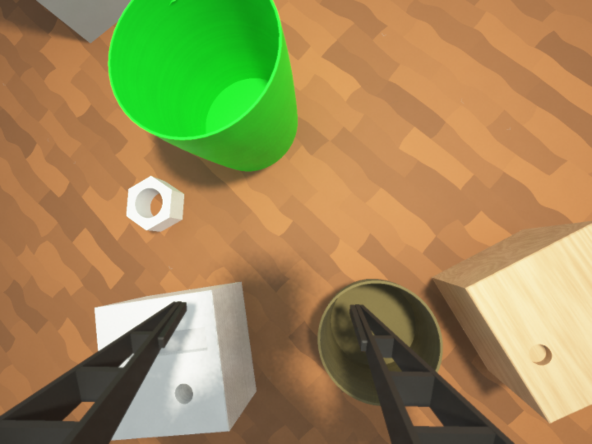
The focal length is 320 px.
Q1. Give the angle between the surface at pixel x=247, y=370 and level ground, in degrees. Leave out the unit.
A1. 90

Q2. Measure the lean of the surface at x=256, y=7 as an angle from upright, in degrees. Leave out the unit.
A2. 3

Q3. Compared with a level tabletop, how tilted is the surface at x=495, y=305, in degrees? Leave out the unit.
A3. 0

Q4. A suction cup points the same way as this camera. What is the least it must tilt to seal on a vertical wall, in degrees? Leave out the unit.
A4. 79

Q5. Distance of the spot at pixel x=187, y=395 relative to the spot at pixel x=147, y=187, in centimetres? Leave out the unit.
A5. 13.3

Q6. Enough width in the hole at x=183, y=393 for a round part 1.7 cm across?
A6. no

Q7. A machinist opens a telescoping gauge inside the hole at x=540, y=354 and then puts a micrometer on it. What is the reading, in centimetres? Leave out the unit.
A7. 0.9

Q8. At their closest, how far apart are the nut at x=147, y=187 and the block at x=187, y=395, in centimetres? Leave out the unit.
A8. 4.4

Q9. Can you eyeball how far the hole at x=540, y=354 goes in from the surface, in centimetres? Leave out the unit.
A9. 0.4

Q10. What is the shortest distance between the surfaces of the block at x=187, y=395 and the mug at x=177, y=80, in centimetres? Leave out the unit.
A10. 7.1

